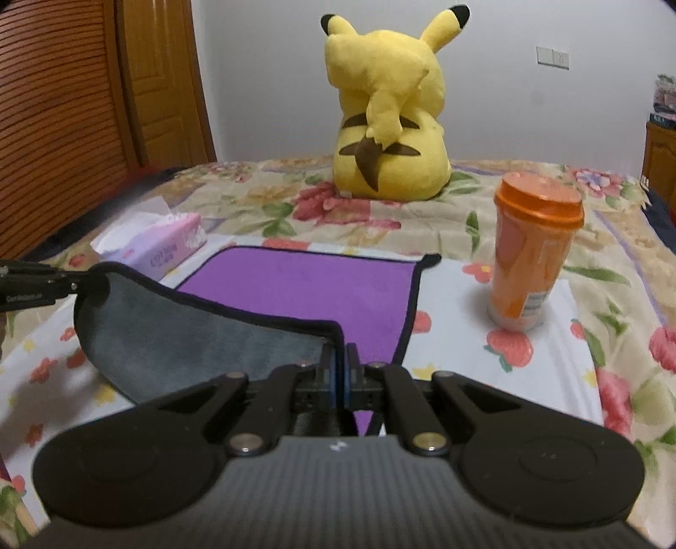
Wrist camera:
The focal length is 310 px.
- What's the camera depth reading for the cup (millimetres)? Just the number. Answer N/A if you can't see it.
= 211
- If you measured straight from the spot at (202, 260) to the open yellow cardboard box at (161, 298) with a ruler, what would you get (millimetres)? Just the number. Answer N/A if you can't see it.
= N/A
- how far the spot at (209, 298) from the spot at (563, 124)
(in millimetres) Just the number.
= 1609
